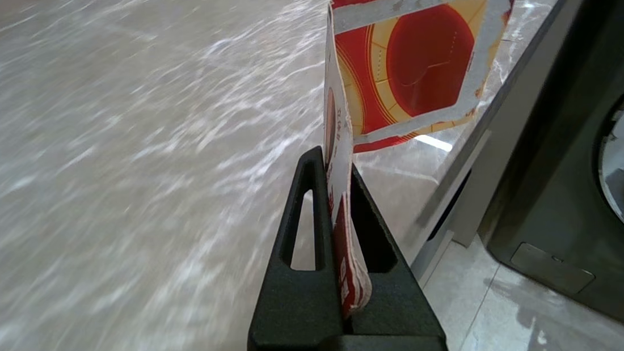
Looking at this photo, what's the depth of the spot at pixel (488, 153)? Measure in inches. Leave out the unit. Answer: 31.5
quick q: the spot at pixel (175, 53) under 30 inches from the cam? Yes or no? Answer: yes
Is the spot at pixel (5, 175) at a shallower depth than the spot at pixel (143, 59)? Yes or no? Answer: yes
